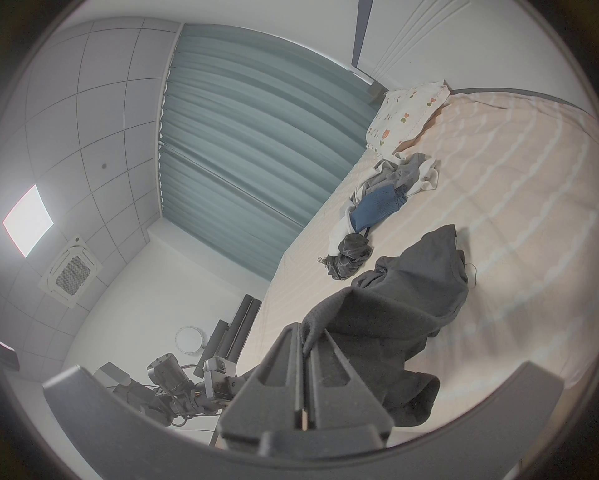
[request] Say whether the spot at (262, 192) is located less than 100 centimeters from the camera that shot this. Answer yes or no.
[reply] No.
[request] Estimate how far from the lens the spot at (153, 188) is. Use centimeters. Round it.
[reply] About 216 centimeters.
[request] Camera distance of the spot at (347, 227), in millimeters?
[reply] About 517 millimeters.
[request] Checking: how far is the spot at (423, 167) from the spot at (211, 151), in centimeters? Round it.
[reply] About 217 centimeters.
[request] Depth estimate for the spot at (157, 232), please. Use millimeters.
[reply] About 2568 millimeters.
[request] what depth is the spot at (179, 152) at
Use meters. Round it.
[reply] About 1.77 meters.
